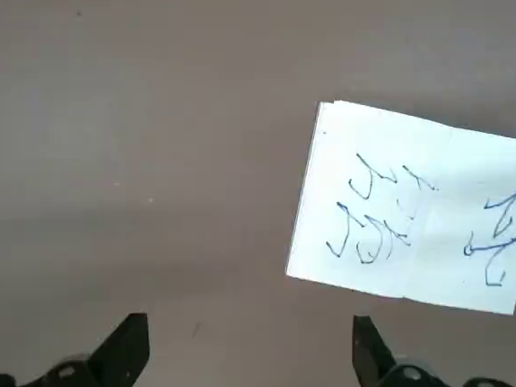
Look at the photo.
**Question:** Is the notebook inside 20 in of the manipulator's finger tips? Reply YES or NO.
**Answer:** YES.

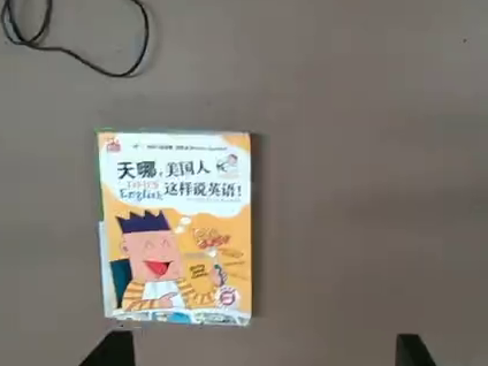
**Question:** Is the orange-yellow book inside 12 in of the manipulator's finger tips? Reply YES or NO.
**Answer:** NO.

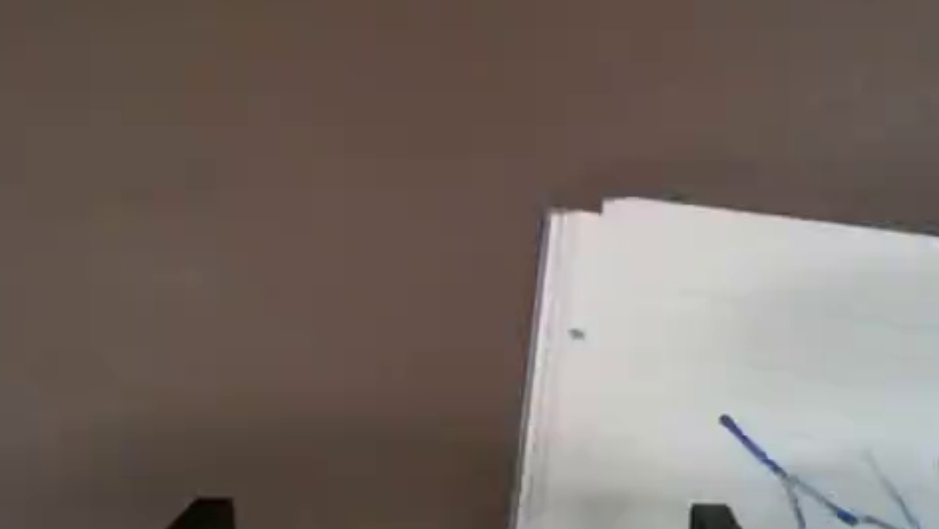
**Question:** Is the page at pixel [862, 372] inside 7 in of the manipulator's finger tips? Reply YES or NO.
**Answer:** YES.

